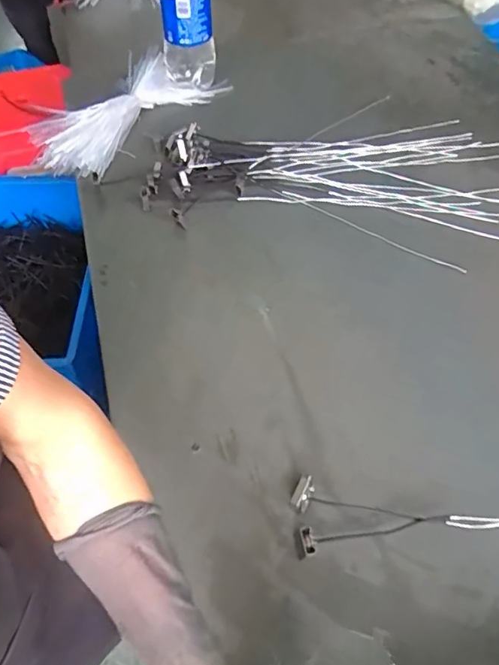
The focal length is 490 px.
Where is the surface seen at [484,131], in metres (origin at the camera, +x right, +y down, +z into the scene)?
(0.476, -0.410, 0.985)

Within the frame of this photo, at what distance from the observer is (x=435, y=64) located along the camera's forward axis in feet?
3.540

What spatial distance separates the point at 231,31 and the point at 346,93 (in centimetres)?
35.9

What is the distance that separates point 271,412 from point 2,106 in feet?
3.776

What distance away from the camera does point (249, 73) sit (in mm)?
1215

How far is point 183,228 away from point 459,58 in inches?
31.69

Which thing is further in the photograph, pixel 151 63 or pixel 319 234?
pixel 151 63

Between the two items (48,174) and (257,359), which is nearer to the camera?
(257,359)

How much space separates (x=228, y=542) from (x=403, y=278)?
1.452 ft

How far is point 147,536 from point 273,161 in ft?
2.215

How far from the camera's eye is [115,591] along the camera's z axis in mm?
373

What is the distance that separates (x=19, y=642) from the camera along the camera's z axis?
40.4 cm

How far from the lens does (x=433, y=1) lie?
1313 mm

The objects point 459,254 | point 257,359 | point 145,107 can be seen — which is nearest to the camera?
point 257,359

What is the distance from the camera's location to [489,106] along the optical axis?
970mm

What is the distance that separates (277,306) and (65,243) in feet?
2.208

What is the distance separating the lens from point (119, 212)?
82.4 centimetres

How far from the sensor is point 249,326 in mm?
710

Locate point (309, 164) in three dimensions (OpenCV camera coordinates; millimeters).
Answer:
(109, -305, 877)

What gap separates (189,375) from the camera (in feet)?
2.181

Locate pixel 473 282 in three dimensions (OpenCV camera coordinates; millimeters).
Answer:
(335, -76, 741)

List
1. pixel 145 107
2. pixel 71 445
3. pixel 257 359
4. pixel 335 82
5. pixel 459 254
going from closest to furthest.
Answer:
pixel 71 445 < pixel 257 359 < pixel 459 254 < pixel 145 107 < pixel 335 82

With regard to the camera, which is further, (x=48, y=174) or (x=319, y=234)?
(x=48, y=174)
